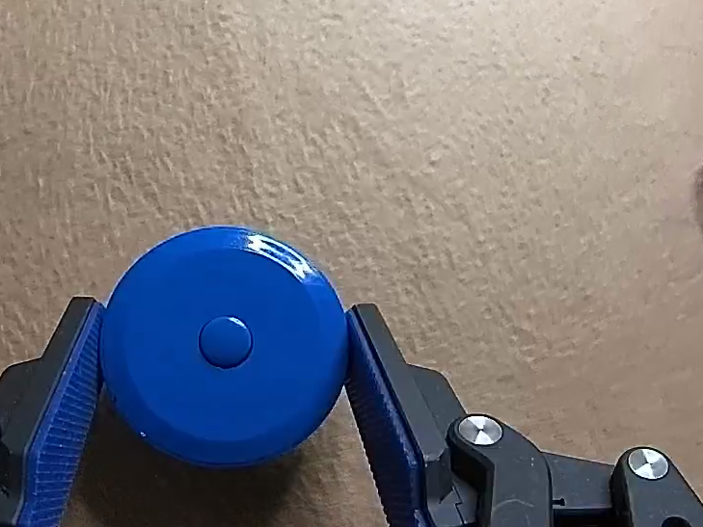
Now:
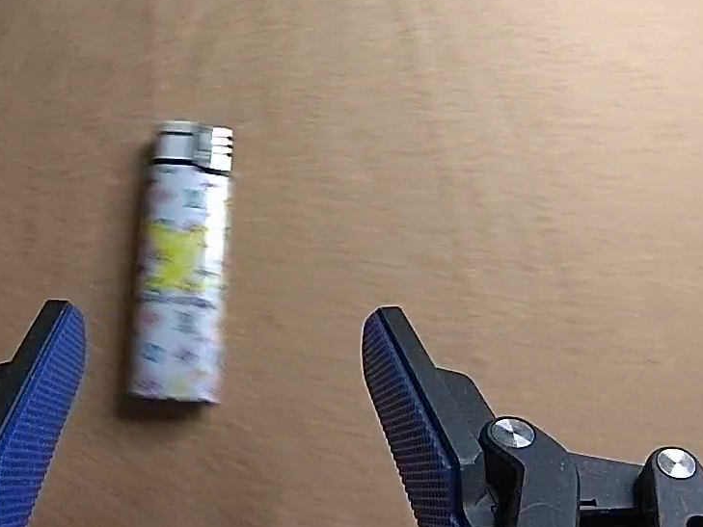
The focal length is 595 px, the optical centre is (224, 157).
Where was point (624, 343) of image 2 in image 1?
[400, 15]
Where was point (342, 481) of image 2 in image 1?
[80, 107]
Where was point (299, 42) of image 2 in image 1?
out of view
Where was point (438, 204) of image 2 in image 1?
out of view
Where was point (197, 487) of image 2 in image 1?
out of view
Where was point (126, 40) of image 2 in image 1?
out of view
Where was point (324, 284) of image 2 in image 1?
out of view
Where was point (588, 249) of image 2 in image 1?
out of view
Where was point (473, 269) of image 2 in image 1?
out of view
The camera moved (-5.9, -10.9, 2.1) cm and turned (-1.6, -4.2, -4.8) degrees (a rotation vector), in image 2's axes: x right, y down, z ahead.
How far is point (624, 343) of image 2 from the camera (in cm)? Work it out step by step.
In image 1: (400, 15)
Lens distortion: too large to triangulate
Depth by eye ≈ 16.1 cm
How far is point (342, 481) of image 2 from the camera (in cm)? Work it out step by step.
In image 1: (80, 107)
Lens distortion: too large to triangulate
Depth by eye ≈ 14.3 cm
